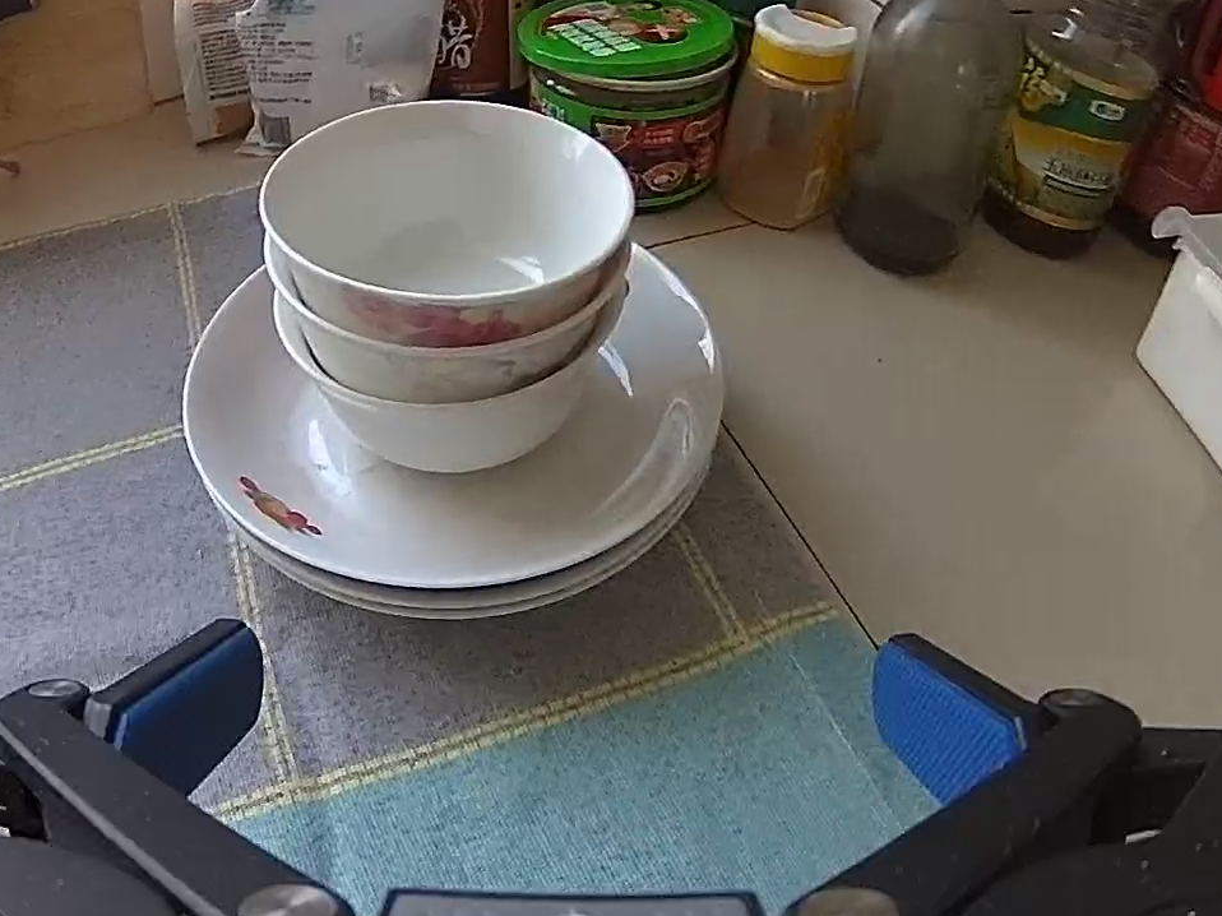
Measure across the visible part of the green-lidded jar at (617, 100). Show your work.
Real size ≈ 9.1 cm
Opposite edges: (531, 100), (727, 100)
Size in pixels = 727 - 531 = 196 px
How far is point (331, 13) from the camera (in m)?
0.433
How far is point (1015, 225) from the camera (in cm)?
44.2
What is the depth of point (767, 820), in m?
0.254
